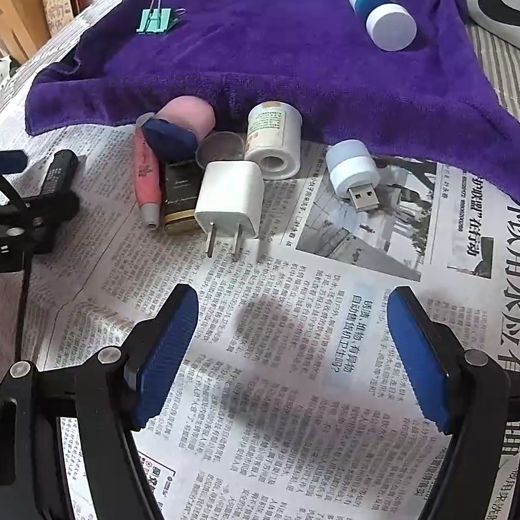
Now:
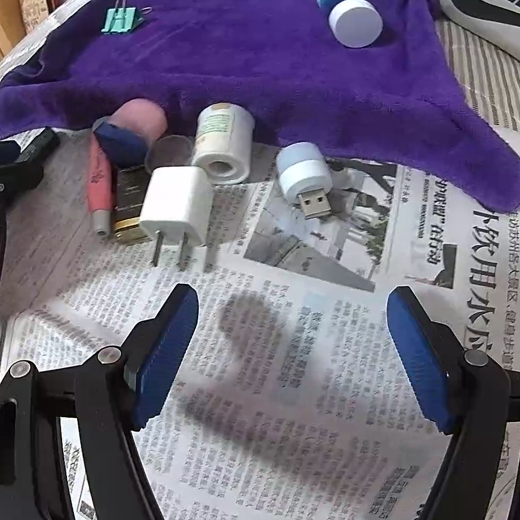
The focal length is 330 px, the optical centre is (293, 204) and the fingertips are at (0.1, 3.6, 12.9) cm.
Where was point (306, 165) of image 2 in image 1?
[355, 161]
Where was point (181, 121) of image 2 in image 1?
[229, 119]
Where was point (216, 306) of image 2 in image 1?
[270, 296]
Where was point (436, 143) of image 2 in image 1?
[471, 143]
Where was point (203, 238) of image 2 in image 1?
[257, 230]
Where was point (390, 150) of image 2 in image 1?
[429, 149]
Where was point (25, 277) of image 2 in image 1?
[68, 270]
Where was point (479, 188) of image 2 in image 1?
[512, 185]
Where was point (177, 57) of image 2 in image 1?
[214, 57]
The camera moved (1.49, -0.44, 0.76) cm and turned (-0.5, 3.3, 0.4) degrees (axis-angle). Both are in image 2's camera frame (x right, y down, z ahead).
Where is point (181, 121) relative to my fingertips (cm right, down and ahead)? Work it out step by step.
Same point in image 1: (229, 119)
Lens distortion: too large to triangulate
Depth by eye ≈ 17.5 cm
Right of the camera ≈ -6.3 cm
Down from the camera ≈ -4.7 cm
Offset = (right, down, depth) - fingertips = (-6.3, -4.7, 17.5) - (0.1, 3.6, 12.9) = (-6.4, -8.3, 4.6) cm
Between the fingers? no
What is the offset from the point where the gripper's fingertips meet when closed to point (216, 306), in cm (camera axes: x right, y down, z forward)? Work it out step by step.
Same point in image 1: (270, 296)
Lens distortion: too large to triangulate
Depth by eye ≈ 13.4 cm
Right of the camera ≈ -3.3 cm
Down from the camera ≈ 4.4 cm
Offset = (right, down, depth) - fingertips = (-3.3, 4.4, 13.4) - (0.1, 3.6, 12.9) = (-3.4, 0.8, 0.5) cm
Between the fingers? maybe
